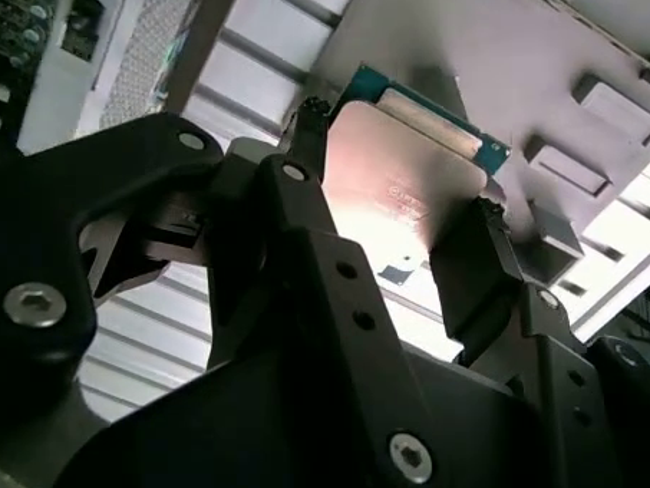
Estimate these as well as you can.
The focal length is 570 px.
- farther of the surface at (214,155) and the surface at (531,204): the surface at (531,204)
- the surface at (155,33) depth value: 23 cm
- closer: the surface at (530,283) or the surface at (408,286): the surface at (530,283)
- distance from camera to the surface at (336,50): 33 cm
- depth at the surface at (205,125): 37 cm
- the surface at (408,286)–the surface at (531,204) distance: 11 cm
